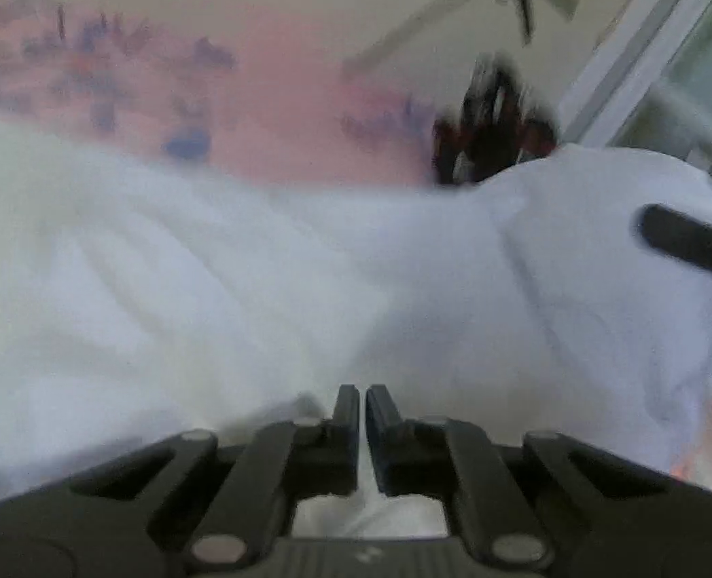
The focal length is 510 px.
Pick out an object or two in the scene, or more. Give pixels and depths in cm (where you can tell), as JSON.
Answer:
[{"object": "pink bedsheet", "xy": [280, 112], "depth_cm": 43.0}, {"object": "white garment", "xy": [192, 288]}]

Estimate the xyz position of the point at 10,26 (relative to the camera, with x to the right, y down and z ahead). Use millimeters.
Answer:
(-289, -216, 307)

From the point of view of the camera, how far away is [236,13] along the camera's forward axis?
0.450 meters

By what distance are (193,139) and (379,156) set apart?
7.88 inches

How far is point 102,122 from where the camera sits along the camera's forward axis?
268mm

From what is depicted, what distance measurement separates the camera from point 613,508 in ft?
0.215

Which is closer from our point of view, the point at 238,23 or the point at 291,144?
the point at 291,144

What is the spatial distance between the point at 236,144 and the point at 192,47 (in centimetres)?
19.4

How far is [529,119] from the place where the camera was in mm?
504

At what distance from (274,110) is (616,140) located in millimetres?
562

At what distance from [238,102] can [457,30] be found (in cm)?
33.8

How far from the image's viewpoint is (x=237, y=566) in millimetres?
58

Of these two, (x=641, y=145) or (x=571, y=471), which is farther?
(x=641, y=145)

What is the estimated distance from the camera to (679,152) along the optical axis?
62.7cm

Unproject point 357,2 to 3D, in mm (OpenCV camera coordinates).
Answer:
(0, -316, 497)

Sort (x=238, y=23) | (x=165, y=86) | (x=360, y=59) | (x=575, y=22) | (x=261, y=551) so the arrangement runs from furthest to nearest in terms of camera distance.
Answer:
(x=575, y=22) → (x=360, y=59) → (x=238, y=23) → (x=165, y=86) → (x=261, y=551)

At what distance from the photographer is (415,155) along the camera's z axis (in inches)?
20.58

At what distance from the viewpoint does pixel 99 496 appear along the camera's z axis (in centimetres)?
7.2
